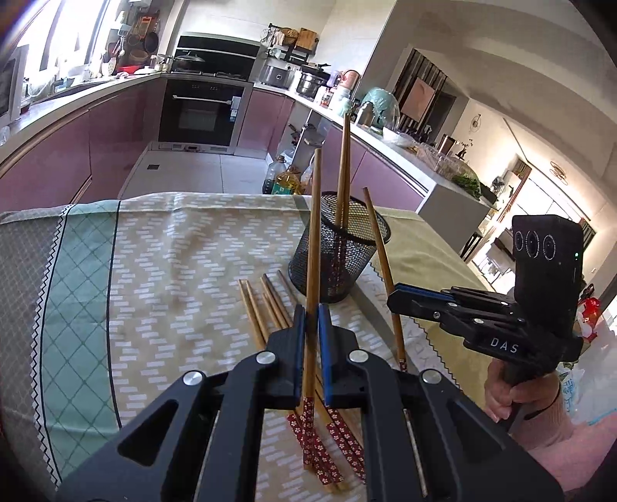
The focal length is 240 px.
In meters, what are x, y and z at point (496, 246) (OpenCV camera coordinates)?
(3.653, -0.056, 3.588)

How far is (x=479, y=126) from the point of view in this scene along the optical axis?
353.7cm

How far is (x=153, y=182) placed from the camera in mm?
1435

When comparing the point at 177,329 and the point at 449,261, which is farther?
the point at 449,261

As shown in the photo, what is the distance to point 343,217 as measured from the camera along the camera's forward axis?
0.25m

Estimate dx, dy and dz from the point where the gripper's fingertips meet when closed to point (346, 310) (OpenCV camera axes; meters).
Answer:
(0.042, 0.035, 0.134)

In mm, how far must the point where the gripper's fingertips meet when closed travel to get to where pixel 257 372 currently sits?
64

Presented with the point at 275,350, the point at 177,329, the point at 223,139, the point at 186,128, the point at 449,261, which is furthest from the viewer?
the point at 223,139

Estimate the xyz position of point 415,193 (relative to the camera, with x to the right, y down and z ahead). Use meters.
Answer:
(0.376, -0.201, 0.777)

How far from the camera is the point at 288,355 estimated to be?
82mm

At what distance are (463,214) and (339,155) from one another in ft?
2.31

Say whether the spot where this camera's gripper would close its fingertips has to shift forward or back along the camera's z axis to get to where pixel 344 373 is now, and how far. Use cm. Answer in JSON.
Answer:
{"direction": "back", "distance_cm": 5.8}

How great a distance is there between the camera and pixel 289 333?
0.10m

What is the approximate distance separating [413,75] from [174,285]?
3.97 meters

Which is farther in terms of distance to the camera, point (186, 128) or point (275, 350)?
point (186, 128)

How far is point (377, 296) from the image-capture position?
29.8 centimetres

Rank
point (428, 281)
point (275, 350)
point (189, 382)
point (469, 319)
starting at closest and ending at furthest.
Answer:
point (189, 382) < point (275, 350) < point (469, 319) < point (428, 281)

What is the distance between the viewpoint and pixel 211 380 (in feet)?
0.23

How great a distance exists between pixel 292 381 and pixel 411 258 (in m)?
0.38

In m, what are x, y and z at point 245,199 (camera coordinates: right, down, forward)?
(-0.092, -0.072, 0.328)

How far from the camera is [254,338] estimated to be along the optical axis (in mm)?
200

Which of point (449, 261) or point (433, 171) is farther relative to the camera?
point (433, 171)

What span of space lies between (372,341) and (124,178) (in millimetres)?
1734

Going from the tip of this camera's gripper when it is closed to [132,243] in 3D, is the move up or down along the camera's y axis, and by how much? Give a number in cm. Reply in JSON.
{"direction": "up", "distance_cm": 4.1}

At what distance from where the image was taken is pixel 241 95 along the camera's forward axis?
5.810 feet

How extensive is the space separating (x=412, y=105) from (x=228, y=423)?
4.06 metres
